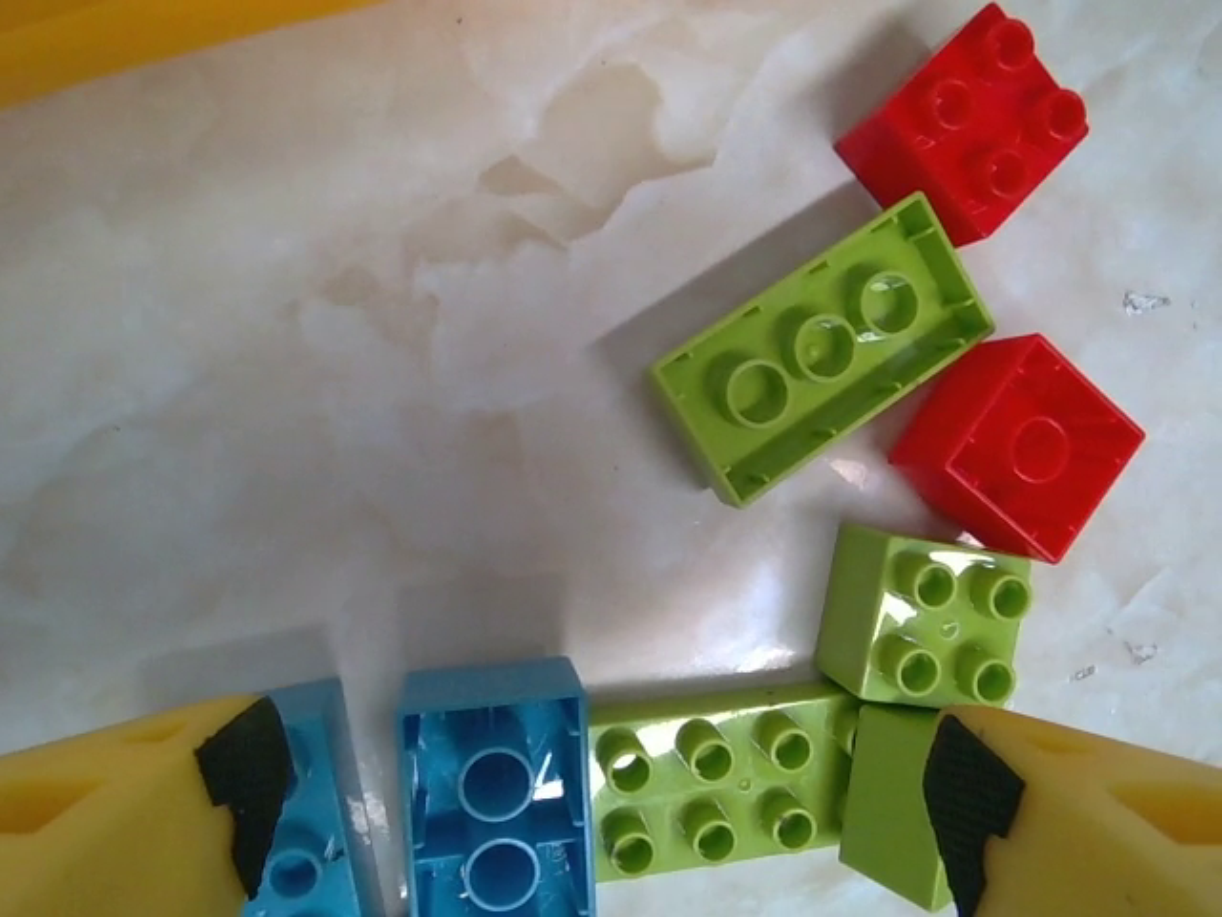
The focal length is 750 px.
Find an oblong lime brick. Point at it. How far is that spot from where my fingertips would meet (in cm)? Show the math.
Where the fingertips would meet: at (604, 739), depth ≈ 9.4 cm
Oblong lime brick: at (716, 784), depth ≈ 14.2 cm
Forward = object depth − fingertip depth = 14.2 − 9.4 = 4.8 cm
Right of the fingertips ≈ 2.2 cm
Down from the fingertips ≈ 2.6 cm
Distance = √(forward² + right² + down²) = √(4.8² + 2.2² + 2.6²) = 5.9 cm
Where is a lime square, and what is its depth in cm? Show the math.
Location: (930, 612)
Opposite edges: (909, 703), (938, 543)
Apparent size = √((938 − 909)² + (703 − 543)²) = 163 px
Actual size ≈ 3.1 cm
Distance from the camera = focal length × actual size ÷ apparent size = 750 × 3.1 ÷ 163 = 14.3 cm
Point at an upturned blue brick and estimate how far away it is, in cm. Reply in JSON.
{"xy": [493, 793], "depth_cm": 13.2}
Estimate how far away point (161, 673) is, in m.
0.136
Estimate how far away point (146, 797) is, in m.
0.068
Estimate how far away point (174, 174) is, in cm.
13.2
